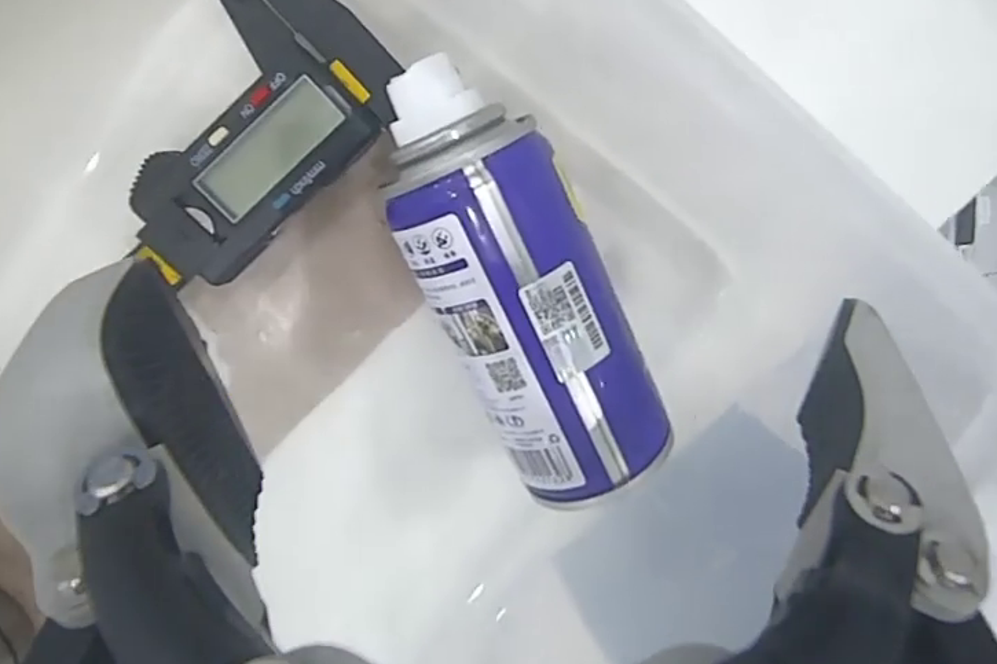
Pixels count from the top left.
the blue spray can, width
40 mm
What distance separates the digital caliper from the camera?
166 mm
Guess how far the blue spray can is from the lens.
149 mm
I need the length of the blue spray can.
112 mm
